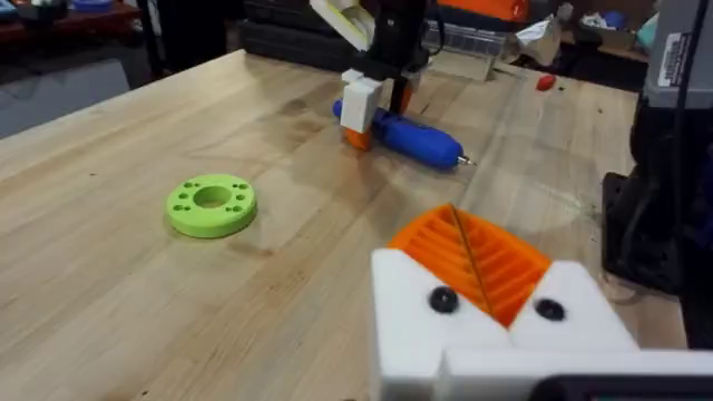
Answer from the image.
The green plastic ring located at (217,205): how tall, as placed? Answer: I'd say 2.1 centimeters.
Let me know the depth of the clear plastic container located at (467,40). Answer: I'd estimate 77.7 centimeters.
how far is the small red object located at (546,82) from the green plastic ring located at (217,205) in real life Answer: Around 67.5 centimeters.
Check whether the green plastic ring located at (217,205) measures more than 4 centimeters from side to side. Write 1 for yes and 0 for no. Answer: 1
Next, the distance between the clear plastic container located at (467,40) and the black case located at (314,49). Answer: 29.2 centimeters
